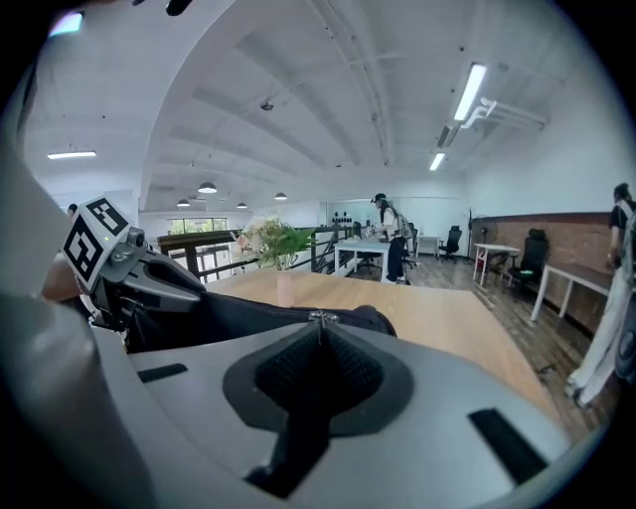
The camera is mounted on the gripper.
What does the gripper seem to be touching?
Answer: A black fabric item
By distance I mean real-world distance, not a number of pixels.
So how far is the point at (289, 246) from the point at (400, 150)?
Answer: Approximately 520 cm
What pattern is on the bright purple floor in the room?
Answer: The floor isn't bright purple; it is a brownish wood-look floor.
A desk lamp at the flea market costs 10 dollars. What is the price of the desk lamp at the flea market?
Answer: The desk lamp costs 10 dollars.
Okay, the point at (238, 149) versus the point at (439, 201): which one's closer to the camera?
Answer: The point at (238, 149)
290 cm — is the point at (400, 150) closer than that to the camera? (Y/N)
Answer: N
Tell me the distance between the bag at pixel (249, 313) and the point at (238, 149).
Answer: Approximately 511 cm
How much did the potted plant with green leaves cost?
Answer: Can't tell from the photo
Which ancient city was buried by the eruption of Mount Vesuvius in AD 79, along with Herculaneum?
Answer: Pompeii
